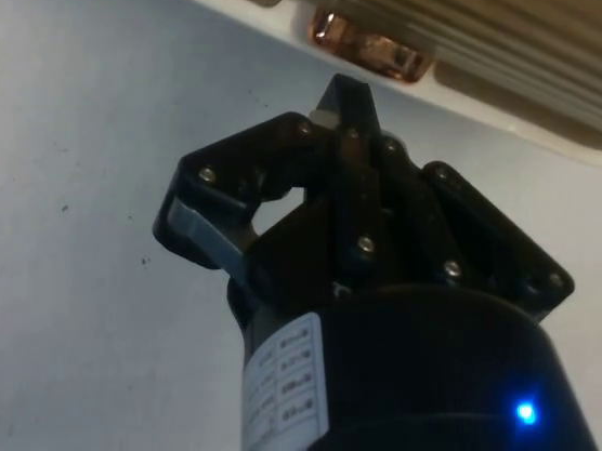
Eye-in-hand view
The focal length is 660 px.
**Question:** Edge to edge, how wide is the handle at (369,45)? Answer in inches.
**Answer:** Probably around 0.5 inches.

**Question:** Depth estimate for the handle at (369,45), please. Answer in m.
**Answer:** Its depth is about 0.235 meters.

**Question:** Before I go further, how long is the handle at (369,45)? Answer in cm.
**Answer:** Estimated 4.7 centimeters.

